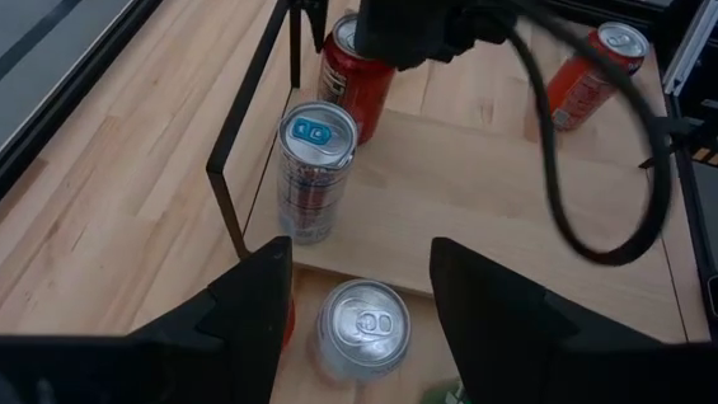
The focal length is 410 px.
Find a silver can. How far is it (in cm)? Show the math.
Location: (317, 127)
Edge pixels: (277, 171), (347, 173)
Size in the image = √((347 - 277)² + (173 - 171)²) = 70 px
Physical size ≈ 4.9 cm
Distance from the camera = focal length × physical size / size in the image = 410 × 4.9 / 70 = 28.7 cm
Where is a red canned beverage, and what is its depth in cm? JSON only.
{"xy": [353, 76], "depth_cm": 33.3}
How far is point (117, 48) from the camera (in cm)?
52.0
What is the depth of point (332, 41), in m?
0.332
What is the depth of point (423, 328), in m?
0.386
